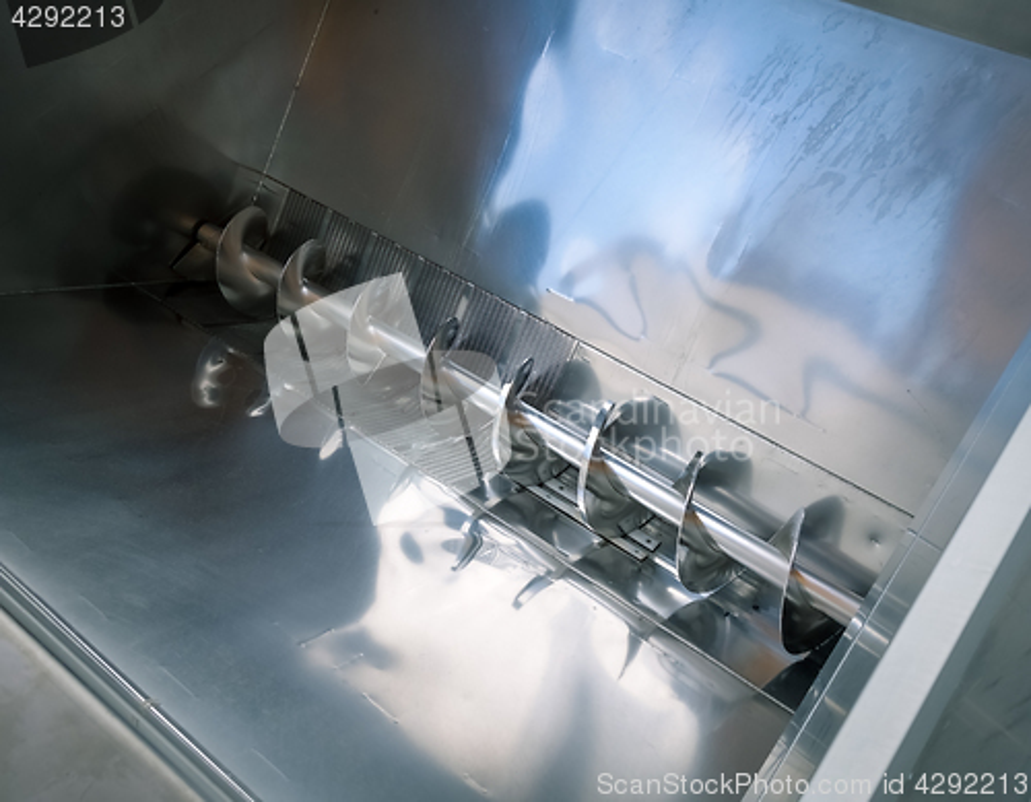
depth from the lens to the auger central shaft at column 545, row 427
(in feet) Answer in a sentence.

In camera coordinates, the auger central shaft at column 545, row 427 has a depth of 11 feet.

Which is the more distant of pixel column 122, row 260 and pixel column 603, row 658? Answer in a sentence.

Out of pixel column 122, row 260 and pixel column 603, row 658, the one further from the camera is pixel column 122, row 260.

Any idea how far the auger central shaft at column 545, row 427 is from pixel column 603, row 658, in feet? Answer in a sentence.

Between the auger central shaft at column 545, row 427 and pixel column 603, row 658, the distance is 2 feet.

